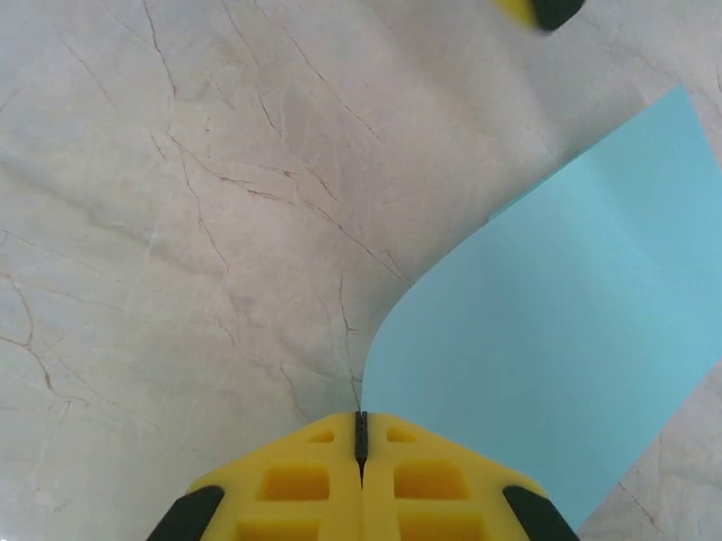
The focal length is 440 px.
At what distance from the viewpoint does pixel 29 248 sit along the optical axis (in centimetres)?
10.8

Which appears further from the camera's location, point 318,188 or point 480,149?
point 480,149

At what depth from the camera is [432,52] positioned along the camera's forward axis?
15.9cm

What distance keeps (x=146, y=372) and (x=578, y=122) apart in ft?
0.59

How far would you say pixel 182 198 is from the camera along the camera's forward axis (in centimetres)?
12.2

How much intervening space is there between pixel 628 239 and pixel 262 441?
147 mm

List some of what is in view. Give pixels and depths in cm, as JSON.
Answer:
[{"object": "sheet", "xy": [564, 338], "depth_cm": 14.8}]

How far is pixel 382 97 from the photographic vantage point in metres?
0.15

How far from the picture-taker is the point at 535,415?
14.0 cm

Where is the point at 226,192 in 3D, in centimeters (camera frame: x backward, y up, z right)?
(-12.6, 2.3, -3.7)

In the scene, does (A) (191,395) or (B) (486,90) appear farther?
(B) (486,90)

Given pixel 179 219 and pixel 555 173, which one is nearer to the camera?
pixel 179 219

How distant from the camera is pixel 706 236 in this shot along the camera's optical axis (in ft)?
0.59

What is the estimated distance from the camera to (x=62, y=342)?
4.20 inches

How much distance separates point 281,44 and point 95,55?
0.05 meters

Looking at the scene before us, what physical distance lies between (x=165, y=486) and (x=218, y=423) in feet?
0.06

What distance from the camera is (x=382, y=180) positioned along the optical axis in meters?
0.14

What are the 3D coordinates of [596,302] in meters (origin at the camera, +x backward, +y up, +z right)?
(-0.155, -0.011, 0.084)
